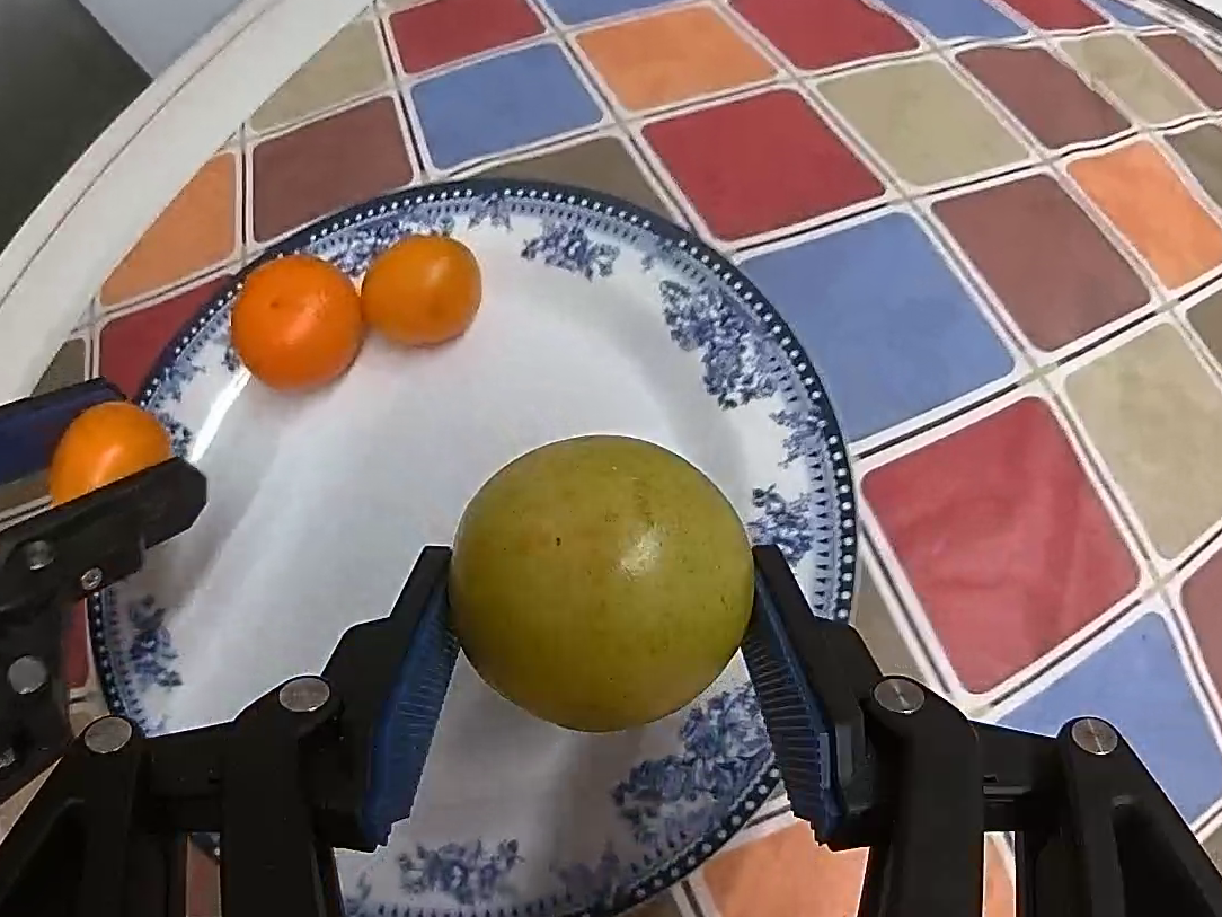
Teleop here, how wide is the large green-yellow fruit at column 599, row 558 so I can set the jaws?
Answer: 4.3cm
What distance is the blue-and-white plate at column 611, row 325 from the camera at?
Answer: 19.5cm
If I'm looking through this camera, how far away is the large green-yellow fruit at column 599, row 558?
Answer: 8.7cm
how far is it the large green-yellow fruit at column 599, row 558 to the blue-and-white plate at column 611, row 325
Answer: 11.4cm
